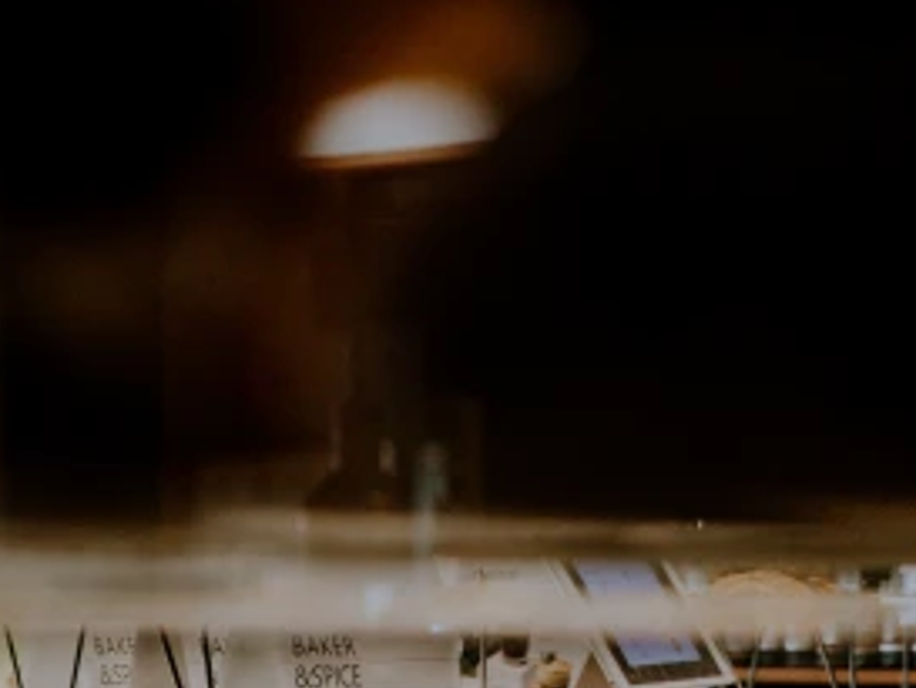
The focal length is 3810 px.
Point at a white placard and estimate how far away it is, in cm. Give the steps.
Position in the image: (367, 676)
Endpoints: (283, 669), (461, 679)
Apparent span = √((461 − 283)² + (679 − 669)²) = 178 px
True span ≈ 21.8 cm
Depth = focal length × true span / apparent span = 3810 × 21.8 / 178 = 466.6 cm
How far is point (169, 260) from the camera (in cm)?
178.6
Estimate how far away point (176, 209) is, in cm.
177.5
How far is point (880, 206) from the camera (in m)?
1.70
